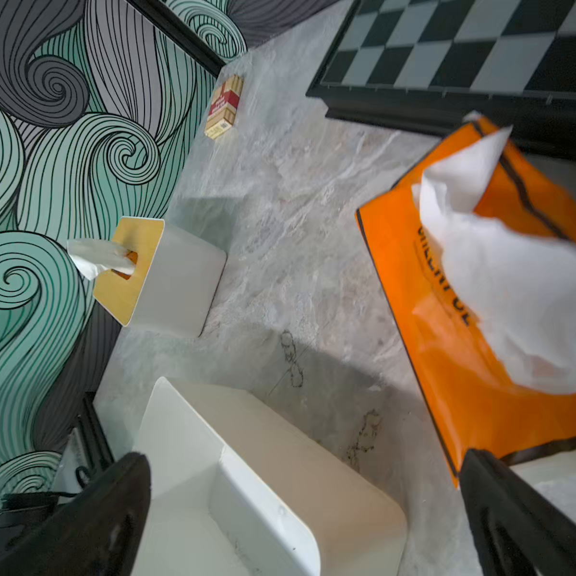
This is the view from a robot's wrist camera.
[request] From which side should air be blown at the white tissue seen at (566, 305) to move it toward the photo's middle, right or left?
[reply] Right
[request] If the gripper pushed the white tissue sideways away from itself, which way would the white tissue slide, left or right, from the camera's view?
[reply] Right
